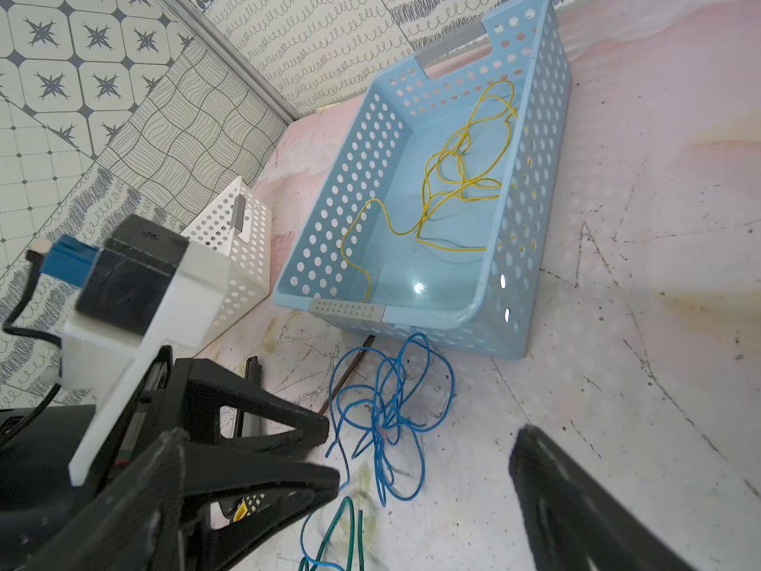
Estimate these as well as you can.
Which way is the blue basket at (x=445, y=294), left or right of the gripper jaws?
right
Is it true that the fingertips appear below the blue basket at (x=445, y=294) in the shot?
yes
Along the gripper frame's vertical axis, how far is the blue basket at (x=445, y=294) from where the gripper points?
9.8cm down
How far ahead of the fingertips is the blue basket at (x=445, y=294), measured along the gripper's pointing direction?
20.4cm
